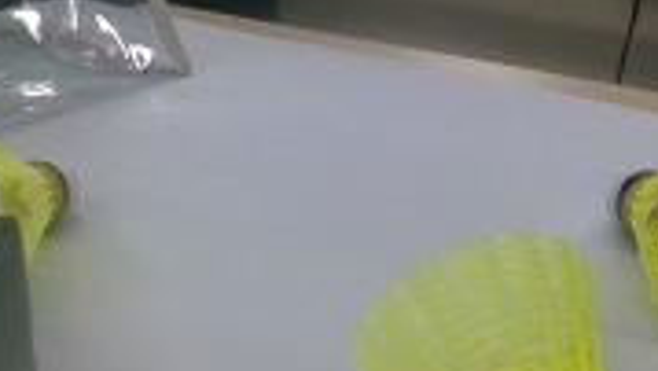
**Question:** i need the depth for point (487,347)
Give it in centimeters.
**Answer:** about 18.5 cm

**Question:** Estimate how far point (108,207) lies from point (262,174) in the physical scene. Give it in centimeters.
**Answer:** about 7.1 cm

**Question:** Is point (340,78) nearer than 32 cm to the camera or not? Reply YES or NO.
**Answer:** NO

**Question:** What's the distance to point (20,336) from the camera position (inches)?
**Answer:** about 3.4 in

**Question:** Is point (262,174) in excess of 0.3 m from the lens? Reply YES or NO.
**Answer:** YES

